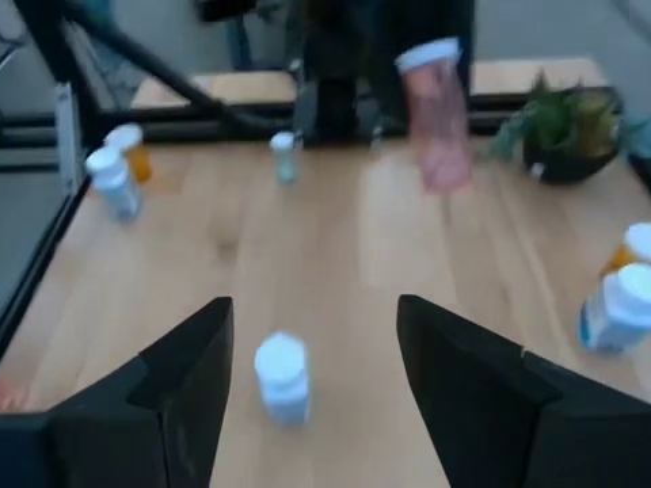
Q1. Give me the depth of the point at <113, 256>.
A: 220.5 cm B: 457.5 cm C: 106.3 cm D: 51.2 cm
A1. D

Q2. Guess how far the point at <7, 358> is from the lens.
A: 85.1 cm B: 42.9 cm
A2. B

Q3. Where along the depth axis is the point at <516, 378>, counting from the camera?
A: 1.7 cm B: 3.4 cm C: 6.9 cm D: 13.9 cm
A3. C

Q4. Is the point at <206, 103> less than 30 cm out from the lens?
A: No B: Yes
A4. A

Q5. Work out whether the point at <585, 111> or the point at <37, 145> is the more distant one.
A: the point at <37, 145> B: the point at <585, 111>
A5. A

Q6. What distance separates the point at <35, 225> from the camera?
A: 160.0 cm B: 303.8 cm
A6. A

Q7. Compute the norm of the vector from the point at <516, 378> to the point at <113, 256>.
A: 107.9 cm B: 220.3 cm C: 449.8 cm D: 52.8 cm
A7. D

